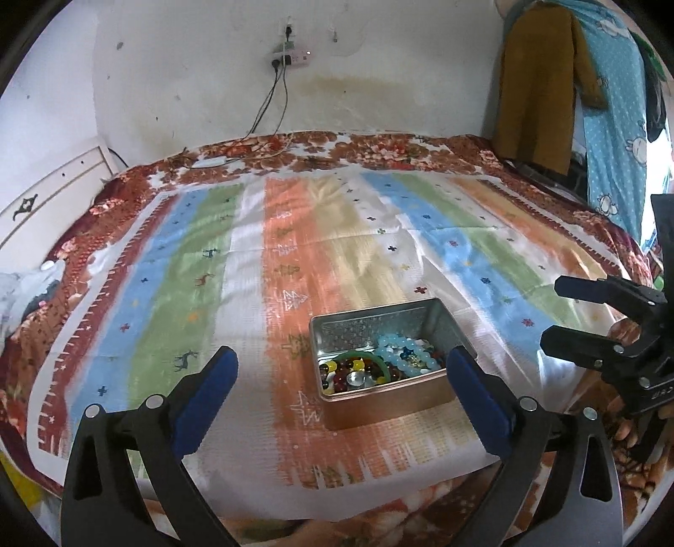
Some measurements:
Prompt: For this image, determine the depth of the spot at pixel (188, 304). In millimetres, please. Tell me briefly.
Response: Looks like 333 millimetres.

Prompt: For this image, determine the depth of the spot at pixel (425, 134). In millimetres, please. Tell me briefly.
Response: Looks like 1153 millimetres.

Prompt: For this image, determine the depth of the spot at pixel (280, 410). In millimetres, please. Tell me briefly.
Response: Looks like 225 millimetres.

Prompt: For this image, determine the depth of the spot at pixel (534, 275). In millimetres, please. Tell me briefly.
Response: Looks like 420 millimetres.

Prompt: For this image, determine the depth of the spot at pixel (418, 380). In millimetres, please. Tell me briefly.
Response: Looks like 190 millimetres.

